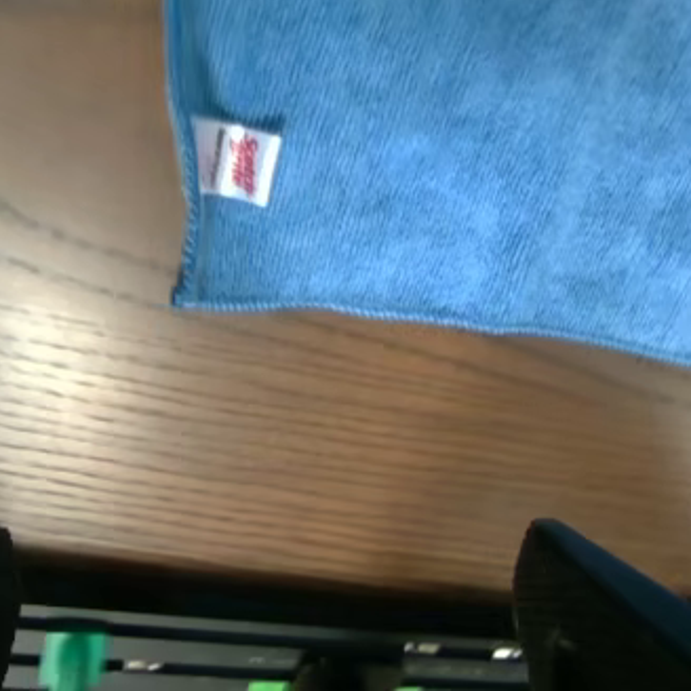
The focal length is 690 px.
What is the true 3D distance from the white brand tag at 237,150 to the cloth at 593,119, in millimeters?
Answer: The distance from the white brand tag at 237,150 to the cloth at 593,119 is 111 millimeters.
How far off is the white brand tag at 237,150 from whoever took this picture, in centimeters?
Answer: The camera sees the white brand tag at 237,150 at a depth of 20 centimeters.
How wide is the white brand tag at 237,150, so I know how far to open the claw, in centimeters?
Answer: The true width of the white brand tag at 237,150 is 2 centimeters.
